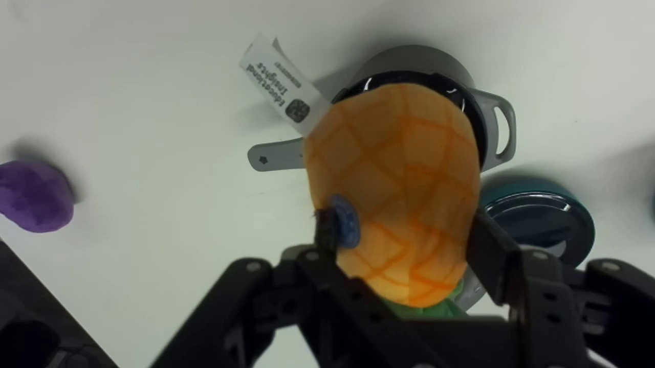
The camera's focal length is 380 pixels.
The camera is separated from the pineapple plush toy at pixel (x=396, y=189) by 0.148 metres.
The camera sees the black pot at pixel (x=418, y=60) at a depth of 0.256 metres.
The actual distance between the black pot at pixel (x=418, y=60) and the pineapple plush toy at pixel (x=396, y=189) is close to 0.142 metres.
